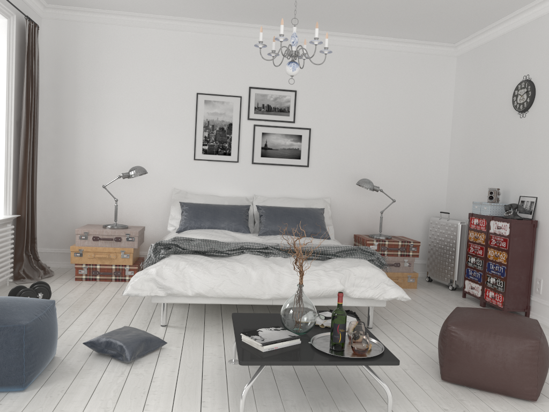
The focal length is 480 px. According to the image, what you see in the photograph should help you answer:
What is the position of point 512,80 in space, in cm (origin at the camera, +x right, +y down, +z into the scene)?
(250, -132, 500)

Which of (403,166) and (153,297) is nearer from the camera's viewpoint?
(153,297)

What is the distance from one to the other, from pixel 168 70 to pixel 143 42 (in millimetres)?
417

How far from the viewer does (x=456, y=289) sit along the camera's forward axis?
18.4ft

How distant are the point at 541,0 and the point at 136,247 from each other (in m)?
4.69

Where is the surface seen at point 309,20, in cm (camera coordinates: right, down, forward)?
(40, -213, 548)

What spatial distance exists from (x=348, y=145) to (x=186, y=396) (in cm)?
418

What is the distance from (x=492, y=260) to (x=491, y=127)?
152 cm

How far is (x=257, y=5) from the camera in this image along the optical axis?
16.7 feet

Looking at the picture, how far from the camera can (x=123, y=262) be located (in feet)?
16.7

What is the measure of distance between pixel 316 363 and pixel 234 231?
302cm

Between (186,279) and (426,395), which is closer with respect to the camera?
(426,395)

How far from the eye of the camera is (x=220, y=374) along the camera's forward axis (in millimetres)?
2876

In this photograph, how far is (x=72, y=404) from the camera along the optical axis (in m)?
2.41

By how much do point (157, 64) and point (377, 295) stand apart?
12.5 ft

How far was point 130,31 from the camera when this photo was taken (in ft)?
18.4

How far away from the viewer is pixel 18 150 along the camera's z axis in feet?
16.4

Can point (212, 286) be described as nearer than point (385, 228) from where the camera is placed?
Yes

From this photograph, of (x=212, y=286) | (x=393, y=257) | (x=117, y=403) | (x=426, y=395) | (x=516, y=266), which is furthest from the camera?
(x=393, y=257)

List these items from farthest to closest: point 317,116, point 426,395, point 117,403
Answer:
point 317,116 → point 426,395 → point 117,403

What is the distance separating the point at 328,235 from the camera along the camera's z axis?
5.37m

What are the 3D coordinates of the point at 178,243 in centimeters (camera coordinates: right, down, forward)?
(-79, 31, 395)

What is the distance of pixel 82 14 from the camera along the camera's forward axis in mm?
5510
